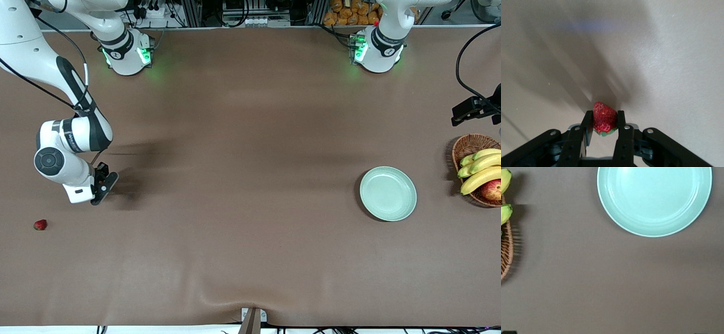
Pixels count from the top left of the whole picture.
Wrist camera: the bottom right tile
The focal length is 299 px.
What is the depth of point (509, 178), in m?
0.500
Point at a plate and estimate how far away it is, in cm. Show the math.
Pixel: (655, 178)
Edge pixels: (597, 179), (712, 179)
Size in the image = 712 - 597 = 115 px
True size: about 19.8 cm
Depth = focal length * true size / size in the image = 299 * 19.8 / 115 = 51.5 cm
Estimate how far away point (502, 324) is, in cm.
62.5
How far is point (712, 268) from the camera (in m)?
0.576
